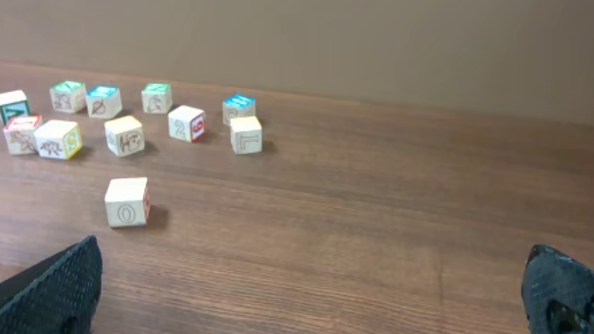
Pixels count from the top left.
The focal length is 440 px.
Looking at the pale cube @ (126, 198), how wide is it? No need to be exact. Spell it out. Three centimetres
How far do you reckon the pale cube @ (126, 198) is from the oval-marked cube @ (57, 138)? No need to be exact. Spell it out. Fifteen centimetres
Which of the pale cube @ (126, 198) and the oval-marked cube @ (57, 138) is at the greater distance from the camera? The oval-marked cube
